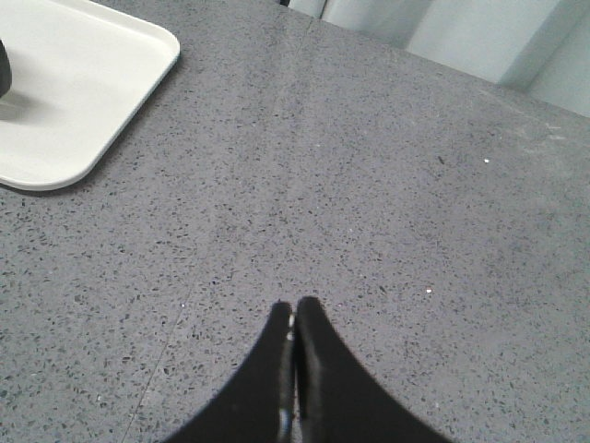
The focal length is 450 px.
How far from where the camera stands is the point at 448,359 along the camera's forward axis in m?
0.291

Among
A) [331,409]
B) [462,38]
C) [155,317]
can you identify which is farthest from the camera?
[462,38]

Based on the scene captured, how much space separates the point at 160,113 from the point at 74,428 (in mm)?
243

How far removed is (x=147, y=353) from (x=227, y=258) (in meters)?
0.077

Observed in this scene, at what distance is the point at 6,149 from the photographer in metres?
0.311

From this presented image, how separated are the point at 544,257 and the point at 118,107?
0.368 meters

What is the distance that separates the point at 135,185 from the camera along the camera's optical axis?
0.320 meters

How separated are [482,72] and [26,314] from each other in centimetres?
54.2

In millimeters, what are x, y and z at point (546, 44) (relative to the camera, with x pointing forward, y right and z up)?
(532, 289, 195)

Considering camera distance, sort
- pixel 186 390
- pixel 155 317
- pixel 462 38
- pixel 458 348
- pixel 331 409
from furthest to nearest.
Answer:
pixel 462 38 → pixel 458 348 → pixel 155 317 → pixel 186 390 → pixel 331 409

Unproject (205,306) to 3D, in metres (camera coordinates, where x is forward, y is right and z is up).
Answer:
(0.273, -0.056, -0.057)

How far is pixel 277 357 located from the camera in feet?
0.279

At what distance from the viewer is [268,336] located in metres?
0.094

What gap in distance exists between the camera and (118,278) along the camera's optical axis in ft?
0.891

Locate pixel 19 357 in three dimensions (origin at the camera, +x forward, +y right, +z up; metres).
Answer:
(0.231, -0.141, -0.074)

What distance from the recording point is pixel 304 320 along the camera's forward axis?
0.326 ft

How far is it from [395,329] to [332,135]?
0.191 metres

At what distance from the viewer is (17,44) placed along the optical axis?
38.2 cm

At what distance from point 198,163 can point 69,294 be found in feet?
0.441

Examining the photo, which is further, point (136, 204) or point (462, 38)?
point (462, 38)

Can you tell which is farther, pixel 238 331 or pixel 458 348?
pixel 458 348

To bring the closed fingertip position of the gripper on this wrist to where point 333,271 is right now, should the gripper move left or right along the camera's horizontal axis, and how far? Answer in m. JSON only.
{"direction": "right", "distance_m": 0.024}

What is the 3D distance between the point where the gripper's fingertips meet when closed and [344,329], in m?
0.177

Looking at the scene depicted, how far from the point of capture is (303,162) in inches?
14.93

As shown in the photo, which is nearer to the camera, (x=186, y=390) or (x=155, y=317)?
(x=186, y=390)

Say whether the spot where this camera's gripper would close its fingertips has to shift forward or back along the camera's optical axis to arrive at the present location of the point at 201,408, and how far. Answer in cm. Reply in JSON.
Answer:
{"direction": "forward", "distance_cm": 11.9}

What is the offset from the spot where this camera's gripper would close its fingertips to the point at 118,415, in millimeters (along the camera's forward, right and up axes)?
(108, -90, -69)
